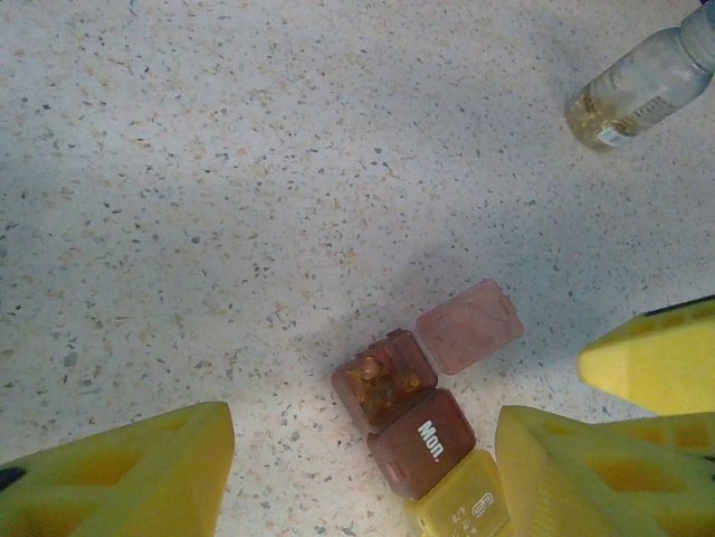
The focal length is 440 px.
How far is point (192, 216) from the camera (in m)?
0.185
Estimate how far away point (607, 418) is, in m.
0.241
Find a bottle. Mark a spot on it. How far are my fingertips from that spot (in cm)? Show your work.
Where the fingertips would meet: at (363, 427), depth ≈ 9.3 cm
Bottle: at (666, 72), depth ≈ 26.6 cm
Forward = object depth − fingertip depth = 26.6 − 9.3 = 17.3 cm
Right of the fingertips ≈ 19.0 cm
Down from the fingertips ≈ -15.5 cm
Straight-line distance = √(forward² + right² + down²) = √(17.3² + 19.0² + (-15.5)²) = 30.0 cm
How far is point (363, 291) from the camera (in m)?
0.206
